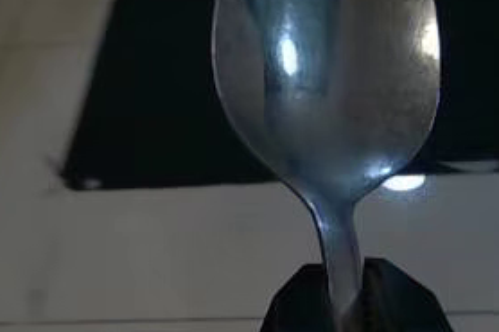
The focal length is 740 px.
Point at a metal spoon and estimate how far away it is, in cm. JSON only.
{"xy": [327, 42], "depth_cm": 11.9}
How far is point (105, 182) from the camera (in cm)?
103.3
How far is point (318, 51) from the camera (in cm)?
11.9
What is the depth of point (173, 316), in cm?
88.5
